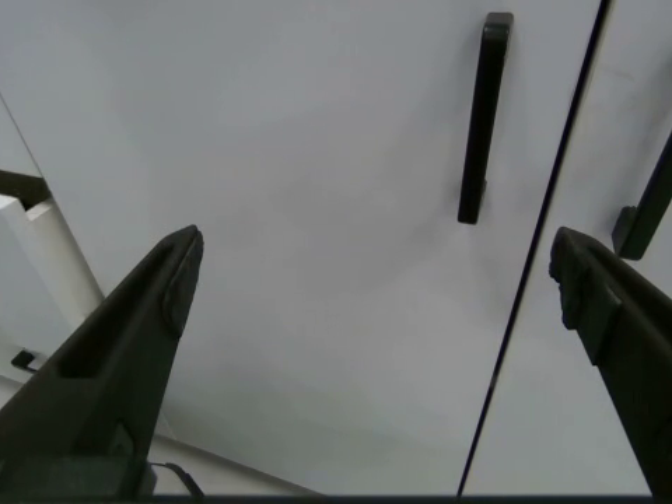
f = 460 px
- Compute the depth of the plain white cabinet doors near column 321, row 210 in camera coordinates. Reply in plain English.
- In this image, the depth of the plain white cabinet doors near column 321, row 210 is roughly 30.4cm.
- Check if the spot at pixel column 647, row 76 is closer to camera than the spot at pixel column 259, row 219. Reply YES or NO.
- YES
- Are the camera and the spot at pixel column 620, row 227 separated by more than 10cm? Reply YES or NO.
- YES
